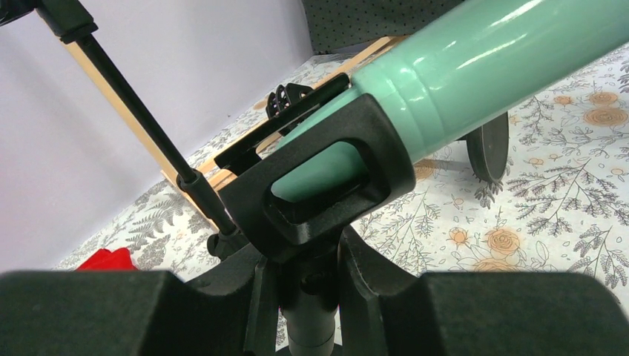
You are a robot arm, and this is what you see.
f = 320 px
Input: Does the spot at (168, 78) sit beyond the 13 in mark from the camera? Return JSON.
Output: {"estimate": true}
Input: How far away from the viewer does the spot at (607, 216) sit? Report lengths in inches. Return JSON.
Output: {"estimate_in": 11.1}
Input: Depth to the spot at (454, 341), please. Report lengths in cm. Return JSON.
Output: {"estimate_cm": 3.2}
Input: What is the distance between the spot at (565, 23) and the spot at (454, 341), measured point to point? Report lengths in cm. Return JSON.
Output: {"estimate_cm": 7.9}
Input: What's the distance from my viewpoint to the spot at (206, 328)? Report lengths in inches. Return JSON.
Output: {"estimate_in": 1.8}
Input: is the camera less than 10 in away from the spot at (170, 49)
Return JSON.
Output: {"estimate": false}
